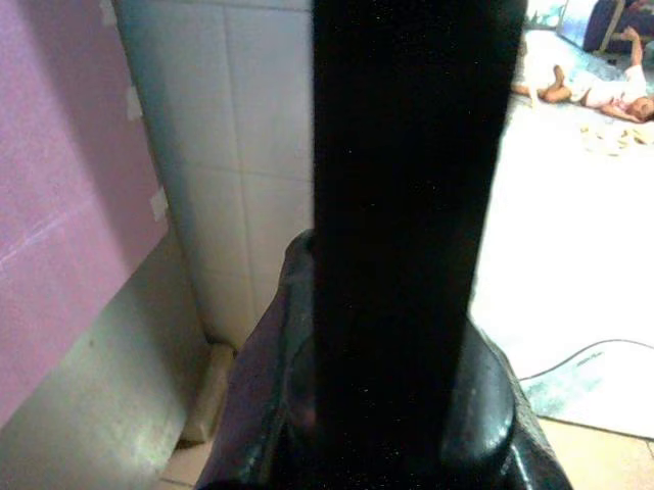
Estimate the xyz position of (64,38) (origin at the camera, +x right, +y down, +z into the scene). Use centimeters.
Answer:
(-23.7, -18.1, 37.6)

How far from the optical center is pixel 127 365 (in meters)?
0.533

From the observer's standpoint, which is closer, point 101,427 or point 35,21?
point 35,21

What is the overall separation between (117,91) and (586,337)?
107.5cm

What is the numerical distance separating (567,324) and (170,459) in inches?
36.61

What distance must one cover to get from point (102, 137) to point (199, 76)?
18.4 centimetres

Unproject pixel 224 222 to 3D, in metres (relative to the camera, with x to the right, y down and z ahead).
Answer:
(-0.179, -0.032, 0.715)

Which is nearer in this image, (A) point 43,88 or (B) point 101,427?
(A) point 43,88

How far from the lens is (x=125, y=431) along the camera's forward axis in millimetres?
548

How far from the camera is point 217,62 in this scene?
1.795 feet

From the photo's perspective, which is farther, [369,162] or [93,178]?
[93,178]

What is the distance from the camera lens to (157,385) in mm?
623

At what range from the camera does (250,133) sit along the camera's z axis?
0.598m

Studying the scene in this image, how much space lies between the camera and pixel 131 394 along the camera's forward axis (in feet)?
1.818

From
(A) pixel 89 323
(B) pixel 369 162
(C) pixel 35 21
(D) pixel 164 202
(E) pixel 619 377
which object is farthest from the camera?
(E) pixel 619 377

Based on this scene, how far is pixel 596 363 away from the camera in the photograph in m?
0.939

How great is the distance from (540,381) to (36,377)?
917 mm

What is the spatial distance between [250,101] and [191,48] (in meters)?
0.097

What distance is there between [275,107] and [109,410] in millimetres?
439

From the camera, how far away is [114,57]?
17.49 inches

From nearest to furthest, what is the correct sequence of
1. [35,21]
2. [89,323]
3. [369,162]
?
1. [369,162]
2. [35,21]
3. [89,323]

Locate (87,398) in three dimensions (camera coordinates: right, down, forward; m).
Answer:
(-0.269, 0.176, 0.464)

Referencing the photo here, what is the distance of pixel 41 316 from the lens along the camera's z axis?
36.9cm
